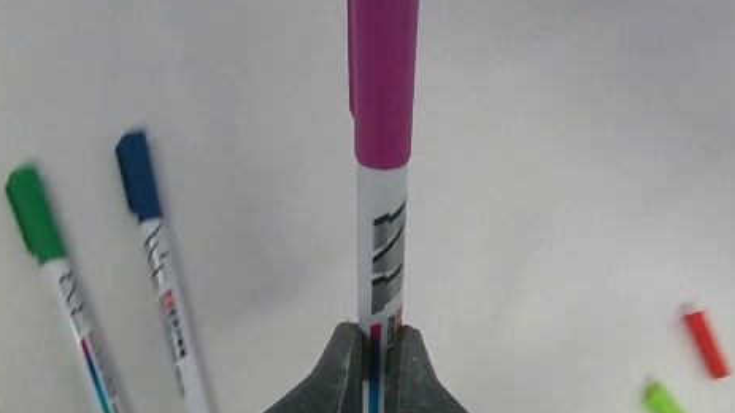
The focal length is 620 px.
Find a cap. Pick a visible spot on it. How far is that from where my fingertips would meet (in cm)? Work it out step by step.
Where the fingertips would meet: at (416, 346), depth ≈ 14.9 cm
Cap: at (26, 192), depth ≈ 25.6 cm
Forward = object depth - fingertip depth = 25.6 - 14.9 = 10.7 cm
Right of the fingertips ≈ -16.1 cm
Down from the fingertips ≈ -5.0 cm
Straight-line distance = √(forward² + right² + down²) = √(10.7² + (-16.1)² + (-5.0)²) = 20.0 cm
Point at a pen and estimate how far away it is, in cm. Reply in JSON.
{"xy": [132, 148], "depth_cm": 27.2}
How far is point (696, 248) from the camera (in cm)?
37.9
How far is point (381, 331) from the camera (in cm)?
13.1
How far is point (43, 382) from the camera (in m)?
0.250
